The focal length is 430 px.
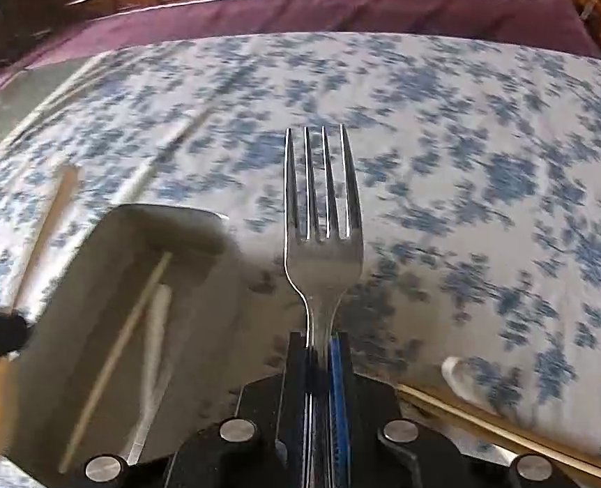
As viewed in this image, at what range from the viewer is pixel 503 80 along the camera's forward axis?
1.441ft

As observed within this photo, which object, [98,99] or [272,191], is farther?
[98,99]

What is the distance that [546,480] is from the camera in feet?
0.195

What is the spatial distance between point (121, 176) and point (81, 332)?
0.646 feet

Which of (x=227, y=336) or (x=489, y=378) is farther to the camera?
(x=227, y=336)

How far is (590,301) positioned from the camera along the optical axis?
0.829ft

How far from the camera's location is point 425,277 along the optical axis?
292 mm

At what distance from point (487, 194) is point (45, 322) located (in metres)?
0.356

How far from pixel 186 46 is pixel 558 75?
0.562m

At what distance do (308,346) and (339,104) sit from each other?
1.234 ft

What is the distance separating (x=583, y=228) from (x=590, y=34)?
0.786 meters

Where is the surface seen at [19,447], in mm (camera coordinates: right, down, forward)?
(-195, 140, 225)

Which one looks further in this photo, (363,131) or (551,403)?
(363,131)

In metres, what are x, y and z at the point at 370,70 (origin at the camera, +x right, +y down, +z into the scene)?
(0.084, -0.210, 0.487)

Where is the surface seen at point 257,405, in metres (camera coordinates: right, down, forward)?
(-0.010, 0.036, 0.090)

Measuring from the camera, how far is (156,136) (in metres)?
0.471

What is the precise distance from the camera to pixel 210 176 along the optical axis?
1.323 ft

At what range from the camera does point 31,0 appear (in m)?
1.413

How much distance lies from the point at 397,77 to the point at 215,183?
9.78 inches

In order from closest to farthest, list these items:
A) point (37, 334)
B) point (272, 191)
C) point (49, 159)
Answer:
1. point (37, 334)
2. point (272, 191)
3. point (49, 159)

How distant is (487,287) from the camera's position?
0.278 m

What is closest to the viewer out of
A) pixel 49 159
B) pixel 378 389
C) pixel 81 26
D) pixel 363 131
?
pixel 378 389

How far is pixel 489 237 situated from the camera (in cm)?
30.4
